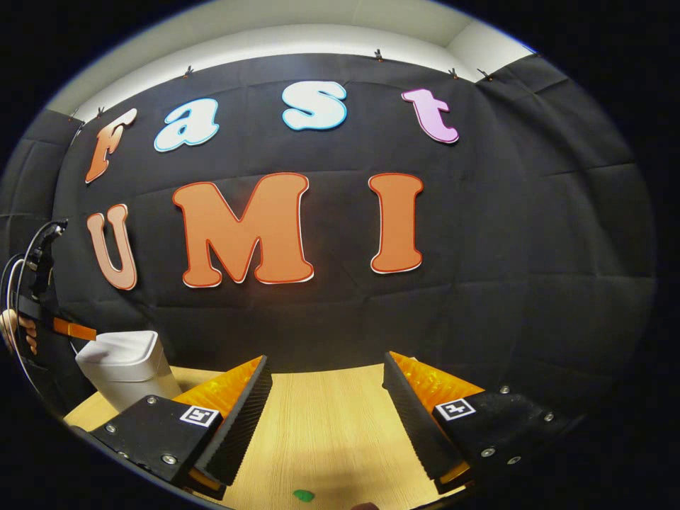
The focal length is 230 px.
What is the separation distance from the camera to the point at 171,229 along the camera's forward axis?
19.44 inches

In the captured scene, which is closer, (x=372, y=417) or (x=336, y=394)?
(x=372, y=417)

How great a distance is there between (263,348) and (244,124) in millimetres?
749

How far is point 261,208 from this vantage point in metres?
0.52

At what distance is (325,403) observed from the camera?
49.7 cm

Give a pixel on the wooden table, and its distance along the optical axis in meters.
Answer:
[324,432], 0.376 meters

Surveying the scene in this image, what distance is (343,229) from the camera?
0.57 m

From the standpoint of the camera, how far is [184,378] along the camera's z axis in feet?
1.76

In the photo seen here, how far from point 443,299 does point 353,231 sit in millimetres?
382

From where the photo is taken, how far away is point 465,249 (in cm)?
63.1

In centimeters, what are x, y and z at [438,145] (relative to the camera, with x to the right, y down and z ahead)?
(31.0, -37.9, 57.2)

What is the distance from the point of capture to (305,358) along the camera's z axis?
63.1 cm

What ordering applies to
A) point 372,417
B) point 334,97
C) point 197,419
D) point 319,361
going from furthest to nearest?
point 319,361, point 334,97, point 372,417, point 197,419

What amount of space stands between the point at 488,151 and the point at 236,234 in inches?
33.62

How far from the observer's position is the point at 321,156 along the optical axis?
0.53 meters

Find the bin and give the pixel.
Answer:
(127,363)

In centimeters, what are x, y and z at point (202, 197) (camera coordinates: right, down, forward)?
(-35.1, -17.6, 49.5)

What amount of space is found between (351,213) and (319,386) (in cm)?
57.5

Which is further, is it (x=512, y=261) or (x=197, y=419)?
(x=512, y=261)
